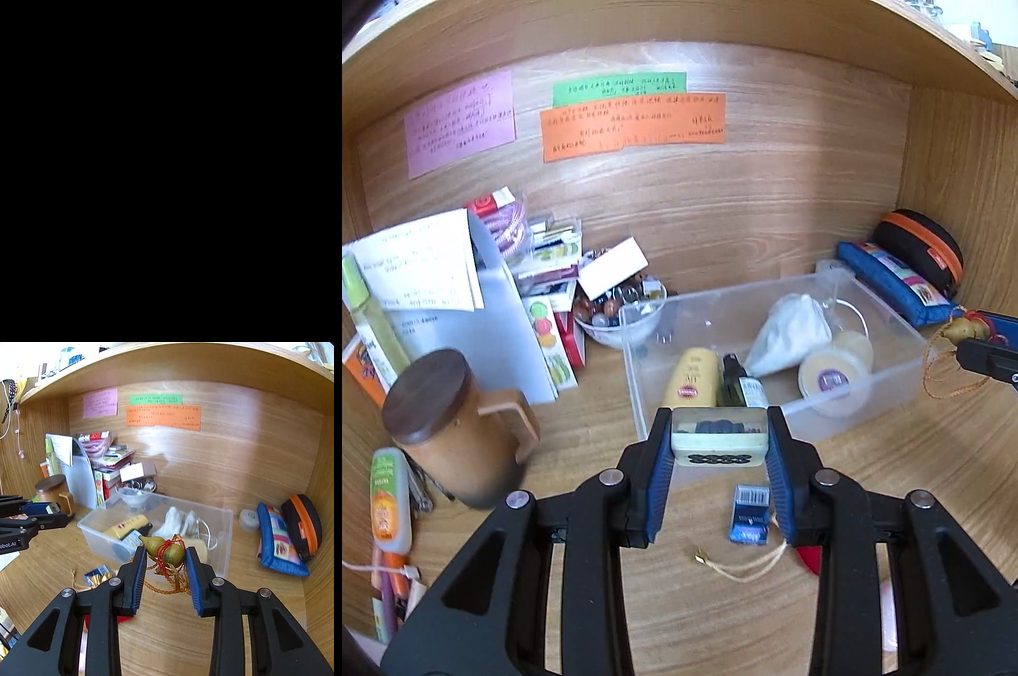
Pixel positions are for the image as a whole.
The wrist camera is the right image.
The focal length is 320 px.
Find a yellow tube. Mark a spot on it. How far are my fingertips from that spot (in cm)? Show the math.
Where the fingertips would meet: pixel (720, 419), depth ~ 13.1 cm
Yellow tube: pixel (693, 376), depth ~ 28.6 cm
Forward = object depth - fingertip depth = 28.6 - 13.1 = 15.5 cm
Right of the fingertips ~ -2.4 cm
Down from the fingertips ~ 0.1 cm
Straight-line distance = sqrt(forward**2 + right**2 + down**2) = sqrt(15.5**2 + (-2.4)**2 + 0.1**2) = 15.7 cm
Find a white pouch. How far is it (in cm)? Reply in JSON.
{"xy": [790, 328], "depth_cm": 27.4}
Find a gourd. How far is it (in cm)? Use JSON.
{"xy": [966, 328], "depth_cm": 13.8}
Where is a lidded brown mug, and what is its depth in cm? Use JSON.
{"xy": [457, 411], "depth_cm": 14.8}
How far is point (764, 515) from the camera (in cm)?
20.5
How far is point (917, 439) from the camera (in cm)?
25.8
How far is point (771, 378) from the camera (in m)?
0.325
